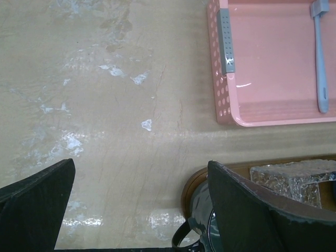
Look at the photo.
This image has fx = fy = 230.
L/R offset to the tray at x=190, y=184 from the tips, in cm? Answer in JSON. Count left as positive. Answer: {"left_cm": -6.2}
Please report the distance between the lens and the tray at x=190, y=184. Answer in cm. Answer in JSON. Answer: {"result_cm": 31.5}
